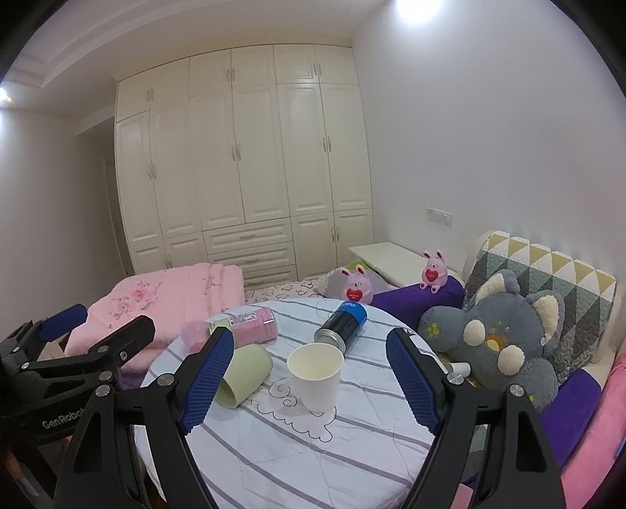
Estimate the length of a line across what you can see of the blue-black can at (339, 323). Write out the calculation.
Physical span ≈ 5.8 cm
Edges: (329, 317), (355, 334)
Span in the image = sqrt((355 - 329)^2 + (334 - 317)^2) = 31 px
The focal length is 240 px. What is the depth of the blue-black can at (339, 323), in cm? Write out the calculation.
Distance = focal length * physical span / span in the image = 240 * 5.8 / 31 = 44.9 cm
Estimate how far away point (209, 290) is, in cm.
124.8
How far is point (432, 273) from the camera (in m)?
0.88
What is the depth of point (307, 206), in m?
2.10
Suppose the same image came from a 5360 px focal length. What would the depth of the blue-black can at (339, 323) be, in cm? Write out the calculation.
Distance = focal length * physical span / span in the image = 5360 * 5.8 / 31 = 1002.8 cm
